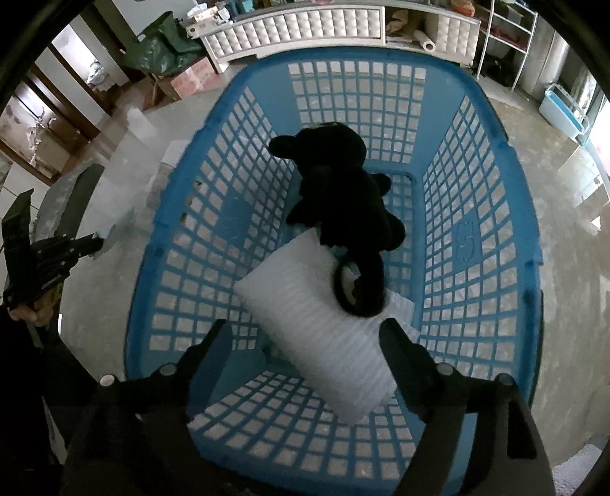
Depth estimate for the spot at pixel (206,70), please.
The spot at pixel (206,70) sits about 104.0 cm away.

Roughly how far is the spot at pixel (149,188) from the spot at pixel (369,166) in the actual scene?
They're about 32.0 cm apart.

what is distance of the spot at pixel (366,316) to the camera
About 14.7 cm from the camera.

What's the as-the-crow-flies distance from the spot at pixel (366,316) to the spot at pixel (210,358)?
Just about 10.1 cm.

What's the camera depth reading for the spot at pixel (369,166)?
Around 22.1 cm.

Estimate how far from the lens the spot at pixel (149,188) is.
Looks like 29.5 cm.

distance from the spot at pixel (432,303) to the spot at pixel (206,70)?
That's roughly 171.4 cm.

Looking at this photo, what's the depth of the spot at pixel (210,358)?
I'd estimate 8.1 cm.

